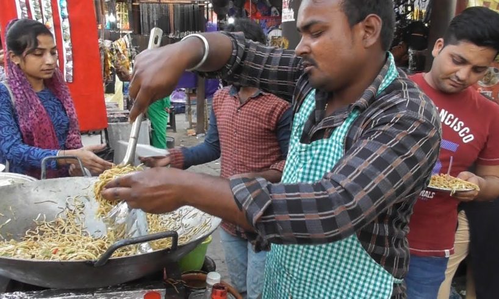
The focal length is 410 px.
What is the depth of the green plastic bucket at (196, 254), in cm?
228.3
